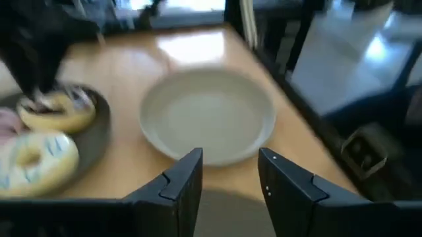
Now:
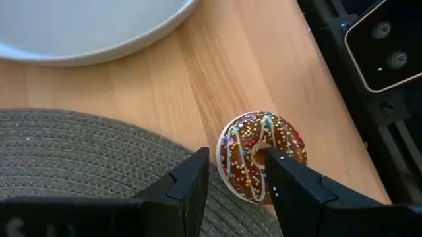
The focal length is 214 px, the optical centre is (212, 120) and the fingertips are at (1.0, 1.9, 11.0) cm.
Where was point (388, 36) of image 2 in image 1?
[361, 150]
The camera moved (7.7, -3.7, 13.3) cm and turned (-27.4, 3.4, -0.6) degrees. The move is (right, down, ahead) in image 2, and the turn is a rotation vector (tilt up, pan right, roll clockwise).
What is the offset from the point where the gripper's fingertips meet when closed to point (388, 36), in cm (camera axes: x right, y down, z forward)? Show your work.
Same point in image 1: (361, 150)
Lens distortion: too large to triangulate
Depth by eye: about 11.1 cm
Right of the camera = (x - centre x) * depth / focal length = (388 - 212) * 11.1 / 214 = 9.1 cm
Down from the camera = (y - centre y) * depth / focal length = (36 - 120) * 11.1 / 214 = -4.4 cm
From the fingertips = (right, down, depth) - fingertips = (9.1, -4.4, 11.1) - (1.0, 1.9, 11.0) = (8.1, -6.3, 0.1) cm
Between the fingers? no
